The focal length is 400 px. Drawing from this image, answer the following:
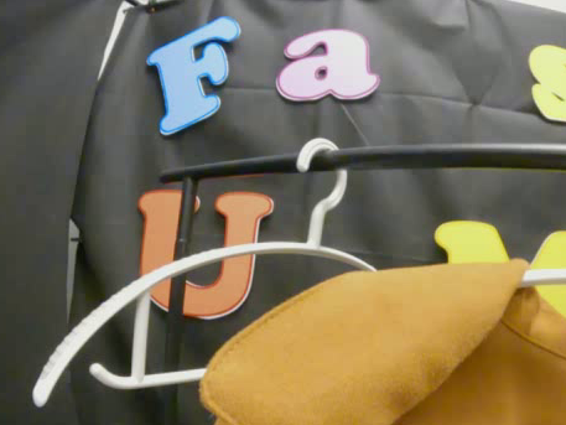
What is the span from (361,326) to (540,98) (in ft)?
2.58

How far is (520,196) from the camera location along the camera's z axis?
0.63 metres

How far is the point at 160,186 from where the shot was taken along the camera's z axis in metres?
0.84

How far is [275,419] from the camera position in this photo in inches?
4.05

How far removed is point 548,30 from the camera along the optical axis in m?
0.67

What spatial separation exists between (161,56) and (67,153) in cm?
35.1

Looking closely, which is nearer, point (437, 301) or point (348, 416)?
point (348, 416)

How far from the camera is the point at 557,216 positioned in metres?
0.60

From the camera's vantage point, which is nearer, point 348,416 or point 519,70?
point 348,416

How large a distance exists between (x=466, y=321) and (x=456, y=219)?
576 mm

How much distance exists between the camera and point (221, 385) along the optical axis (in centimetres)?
11.3

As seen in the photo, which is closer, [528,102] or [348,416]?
[348,416]

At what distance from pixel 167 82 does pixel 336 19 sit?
421mm

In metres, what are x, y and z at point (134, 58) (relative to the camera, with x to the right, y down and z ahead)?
(-0.374, -0.462, 0.904)

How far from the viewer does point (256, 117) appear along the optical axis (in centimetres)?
80.1

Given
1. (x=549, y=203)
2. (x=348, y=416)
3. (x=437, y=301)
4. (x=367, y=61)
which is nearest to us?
(x=348, y=416)

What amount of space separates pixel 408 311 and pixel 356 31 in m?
0.83

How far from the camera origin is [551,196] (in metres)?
0.61

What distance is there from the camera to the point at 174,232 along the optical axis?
79.3 cm

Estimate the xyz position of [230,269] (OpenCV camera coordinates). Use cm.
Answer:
(-9.9, 12.1, 73.7)

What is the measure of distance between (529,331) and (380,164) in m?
0.14

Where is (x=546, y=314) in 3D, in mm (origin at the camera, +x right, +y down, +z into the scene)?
(131, 51, 159)

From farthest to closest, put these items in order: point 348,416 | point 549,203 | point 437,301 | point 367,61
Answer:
1. point 367,61
2. point 549,203
3. point 437,301
4. point 348,416
